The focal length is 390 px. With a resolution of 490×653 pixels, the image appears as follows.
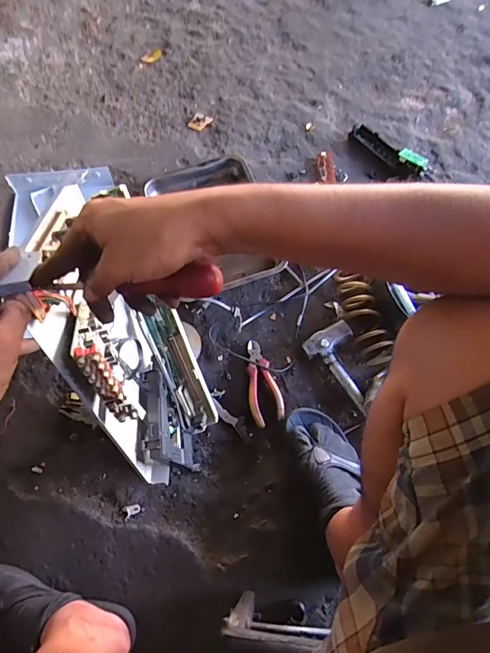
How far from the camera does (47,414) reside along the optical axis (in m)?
0.737

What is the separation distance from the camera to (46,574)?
645 mm

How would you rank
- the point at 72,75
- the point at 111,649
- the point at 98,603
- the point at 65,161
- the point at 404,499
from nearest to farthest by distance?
the point at 404,499 → the point at 111,649 → the point at 98,603 → the point at 65,161 → the point at 72,75

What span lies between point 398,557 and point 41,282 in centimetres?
38.0

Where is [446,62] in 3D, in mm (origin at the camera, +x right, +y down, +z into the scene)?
(604, -790, 1165)

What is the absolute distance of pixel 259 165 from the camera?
1.005m

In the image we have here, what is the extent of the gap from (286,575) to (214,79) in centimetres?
123.3

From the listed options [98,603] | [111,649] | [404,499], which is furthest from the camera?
[98,603]

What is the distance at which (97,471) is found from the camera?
713 mm

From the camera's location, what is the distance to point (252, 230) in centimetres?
28.2

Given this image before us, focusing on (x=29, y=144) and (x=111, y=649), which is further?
(x=29, y=144)

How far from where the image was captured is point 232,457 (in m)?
0.743

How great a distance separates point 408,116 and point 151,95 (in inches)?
28.38

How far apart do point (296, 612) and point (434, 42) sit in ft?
5.000

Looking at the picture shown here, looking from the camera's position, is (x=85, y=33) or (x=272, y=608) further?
(x=85, y=33)

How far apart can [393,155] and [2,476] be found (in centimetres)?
110.9

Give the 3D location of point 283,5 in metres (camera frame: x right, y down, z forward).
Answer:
(0.123, -1.024, 1.243)

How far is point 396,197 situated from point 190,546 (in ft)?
2.098

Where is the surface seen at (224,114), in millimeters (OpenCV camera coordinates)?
(-56, -581, 1067)

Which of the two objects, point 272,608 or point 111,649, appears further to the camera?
point 272,608

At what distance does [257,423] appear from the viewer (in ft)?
2.432

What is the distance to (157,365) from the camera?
0.660 m

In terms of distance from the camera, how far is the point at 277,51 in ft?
3.830
